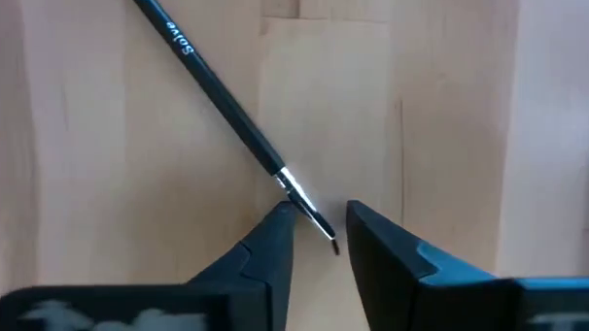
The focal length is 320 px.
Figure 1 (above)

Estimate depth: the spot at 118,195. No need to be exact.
Roughly 101 millimeters.
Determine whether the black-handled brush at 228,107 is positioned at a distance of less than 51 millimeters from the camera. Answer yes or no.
No.
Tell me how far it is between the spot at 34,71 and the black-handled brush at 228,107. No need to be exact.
61 millimeters
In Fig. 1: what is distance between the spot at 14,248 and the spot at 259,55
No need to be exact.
101 millimeters
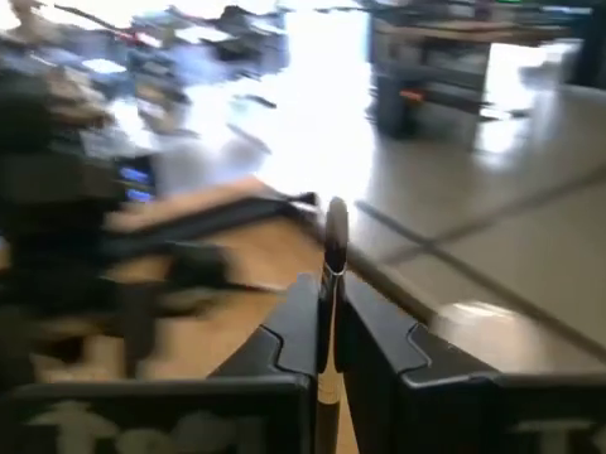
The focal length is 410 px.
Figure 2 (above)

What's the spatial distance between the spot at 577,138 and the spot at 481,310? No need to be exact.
It's about 3754 millimeters.
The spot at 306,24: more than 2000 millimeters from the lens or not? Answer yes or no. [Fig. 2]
Yes.
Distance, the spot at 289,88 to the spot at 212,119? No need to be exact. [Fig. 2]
980 millimeters or so.
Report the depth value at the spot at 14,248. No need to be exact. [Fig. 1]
101 millimeters, roughly.
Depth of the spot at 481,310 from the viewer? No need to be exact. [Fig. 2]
About 273 millimeters.
